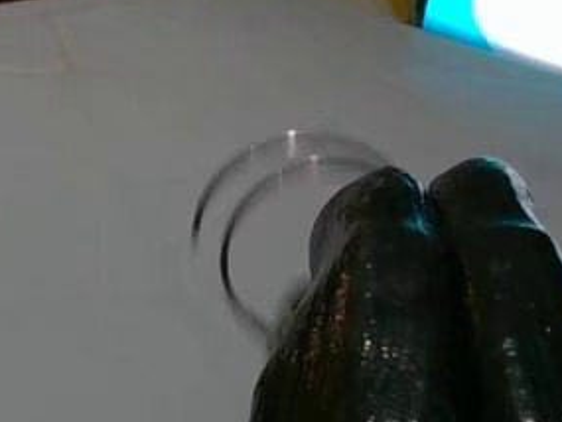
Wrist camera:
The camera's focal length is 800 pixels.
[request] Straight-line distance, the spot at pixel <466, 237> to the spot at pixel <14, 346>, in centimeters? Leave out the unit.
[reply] 18
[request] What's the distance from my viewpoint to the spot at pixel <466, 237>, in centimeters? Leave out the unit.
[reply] 7
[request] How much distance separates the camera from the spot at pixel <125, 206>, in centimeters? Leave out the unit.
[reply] 31
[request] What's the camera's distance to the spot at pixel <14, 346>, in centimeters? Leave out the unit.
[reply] 23
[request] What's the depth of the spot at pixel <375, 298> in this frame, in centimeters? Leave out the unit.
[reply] 7
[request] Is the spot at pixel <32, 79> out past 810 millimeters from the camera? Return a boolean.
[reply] False
